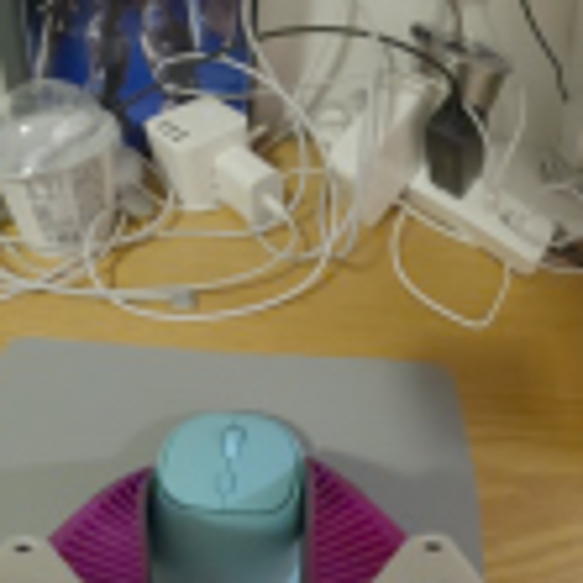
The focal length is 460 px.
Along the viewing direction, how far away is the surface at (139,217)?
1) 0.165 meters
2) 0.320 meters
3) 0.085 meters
2)

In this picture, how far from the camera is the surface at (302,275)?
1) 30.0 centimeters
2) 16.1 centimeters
1)

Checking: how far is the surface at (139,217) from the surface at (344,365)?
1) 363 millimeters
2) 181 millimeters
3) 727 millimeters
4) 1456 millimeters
2)

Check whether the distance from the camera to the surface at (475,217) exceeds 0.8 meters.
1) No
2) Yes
1)

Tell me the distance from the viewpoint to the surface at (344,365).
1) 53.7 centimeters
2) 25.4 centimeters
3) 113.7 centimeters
2)

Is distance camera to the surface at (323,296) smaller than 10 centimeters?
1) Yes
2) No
2)

